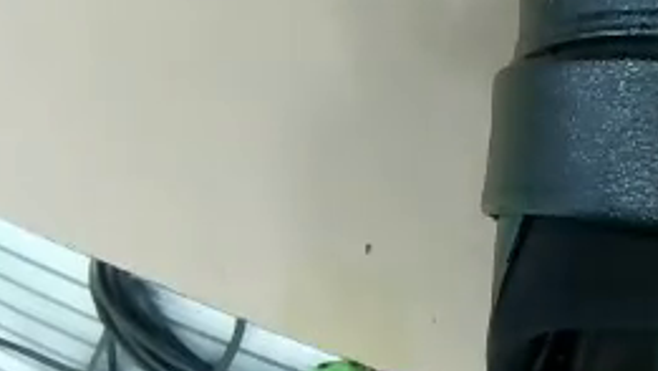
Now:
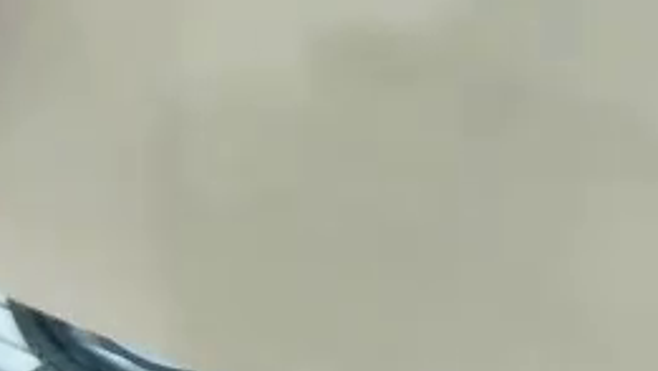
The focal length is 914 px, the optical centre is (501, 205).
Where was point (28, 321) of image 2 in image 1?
out of view
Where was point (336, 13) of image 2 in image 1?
out of view
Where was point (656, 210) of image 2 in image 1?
out of view
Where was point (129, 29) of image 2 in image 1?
out of view
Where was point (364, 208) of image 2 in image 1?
out of view
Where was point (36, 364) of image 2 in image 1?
out of view
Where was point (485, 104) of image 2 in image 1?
out of view
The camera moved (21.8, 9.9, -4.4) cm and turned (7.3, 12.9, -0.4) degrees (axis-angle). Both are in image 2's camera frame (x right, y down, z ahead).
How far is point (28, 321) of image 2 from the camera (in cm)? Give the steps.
In image 1: out of view, so can't triangulate
Depth by eye ≈ 50.4 cm
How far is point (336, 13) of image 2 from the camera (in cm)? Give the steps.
In image 1: out of view, so can't triangulate
Depth by eye ≈ 26.8 cm
